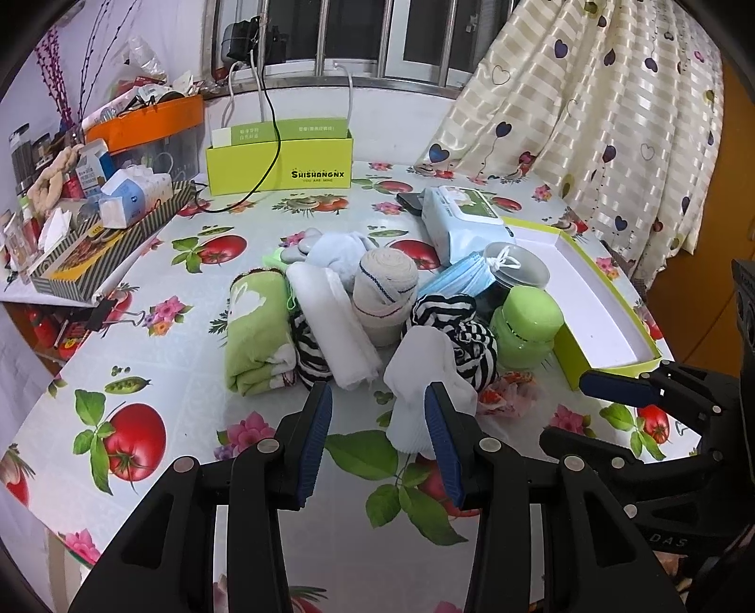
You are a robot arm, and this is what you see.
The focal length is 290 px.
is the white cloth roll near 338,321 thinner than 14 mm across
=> no
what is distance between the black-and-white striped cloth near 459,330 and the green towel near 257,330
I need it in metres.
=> It's about 0.146 m.
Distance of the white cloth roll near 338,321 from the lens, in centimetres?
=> Approximately 20.1 cm.
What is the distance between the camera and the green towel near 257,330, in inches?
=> Its depth is about 7.6 in.
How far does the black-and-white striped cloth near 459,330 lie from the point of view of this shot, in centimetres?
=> The camera is 20.8 cm from the black-and-white striped cloth near 459,330.
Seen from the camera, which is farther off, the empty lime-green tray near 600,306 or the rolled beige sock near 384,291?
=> The empty lime-green tray is more distant.
